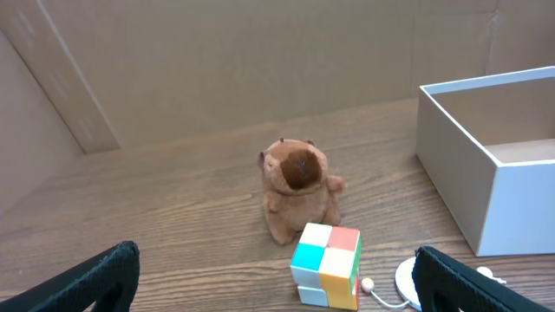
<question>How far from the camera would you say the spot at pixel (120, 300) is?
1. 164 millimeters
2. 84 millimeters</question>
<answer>2</answer>
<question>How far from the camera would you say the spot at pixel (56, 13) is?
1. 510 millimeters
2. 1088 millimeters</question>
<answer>1</answer>
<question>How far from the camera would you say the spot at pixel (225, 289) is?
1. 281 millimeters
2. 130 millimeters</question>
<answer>1</answer>
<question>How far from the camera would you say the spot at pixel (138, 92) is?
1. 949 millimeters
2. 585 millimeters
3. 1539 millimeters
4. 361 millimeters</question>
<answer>2</answer>
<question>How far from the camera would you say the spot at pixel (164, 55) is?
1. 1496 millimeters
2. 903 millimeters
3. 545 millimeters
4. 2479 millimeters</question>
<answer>3</answer>
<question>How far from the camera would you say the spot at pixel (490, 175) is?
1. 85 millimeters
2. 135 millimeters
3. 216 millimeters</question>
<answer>3</answer>
